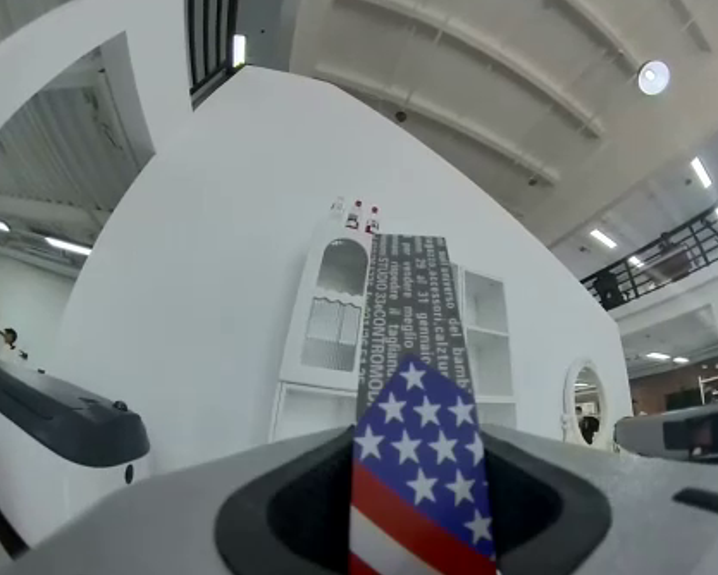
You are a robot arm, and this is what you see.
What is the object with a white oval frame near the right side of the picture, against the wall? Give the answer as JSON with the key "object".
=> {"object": "mirror"}
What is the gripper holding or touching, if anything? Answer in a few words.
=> Nothing that can be clearly seen
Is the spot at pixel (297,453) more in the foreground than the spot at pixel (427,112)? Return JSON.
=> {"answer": true}
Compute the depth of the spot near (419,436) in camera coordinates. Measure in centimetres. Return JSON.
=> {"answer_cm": 8.4}
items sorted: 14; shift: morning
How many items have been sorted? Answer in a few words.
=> 14 items
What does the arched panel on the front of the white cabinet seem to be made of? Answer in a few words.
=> Clear glass
